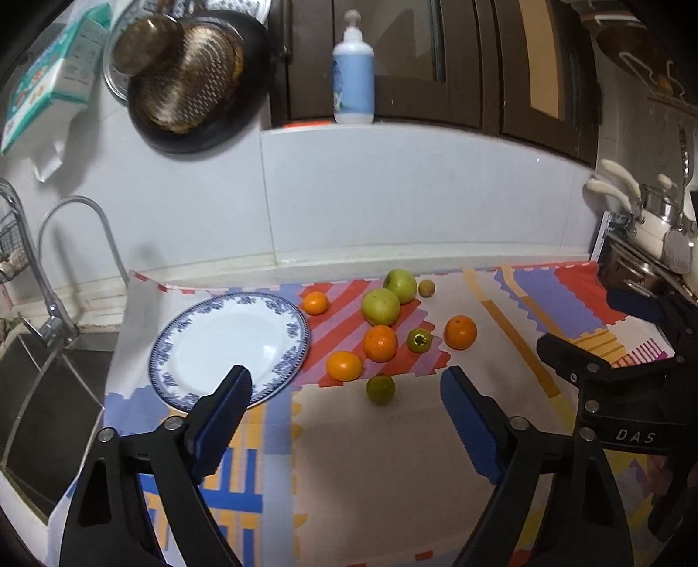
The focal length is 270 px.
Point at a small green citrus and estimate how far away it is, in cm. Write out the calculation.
Pixel: (380, 390)
Edge pixels: (365, 390), (395, 390)
Size in pixels = 395 − 365 = 30 px
Physical size ≈ 2.9 cm
Depth = focal length × physical size ÷ size in pixels = 270 × 2.9 ÷ 30 = 26.1 cm
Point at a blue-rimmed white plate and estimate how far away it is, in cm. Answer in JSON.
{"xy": [174, 349], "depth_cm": 30.5}
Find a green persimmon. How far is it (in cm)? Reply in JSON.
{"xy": [419, 340], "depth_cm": 29.4}
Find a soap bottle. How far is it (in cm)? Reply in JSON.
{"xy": [353, 82], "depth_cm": 27.7}
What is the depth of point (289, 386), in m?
0.27
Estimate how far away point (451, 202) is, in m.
0.38
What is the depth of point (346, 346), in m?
0.32
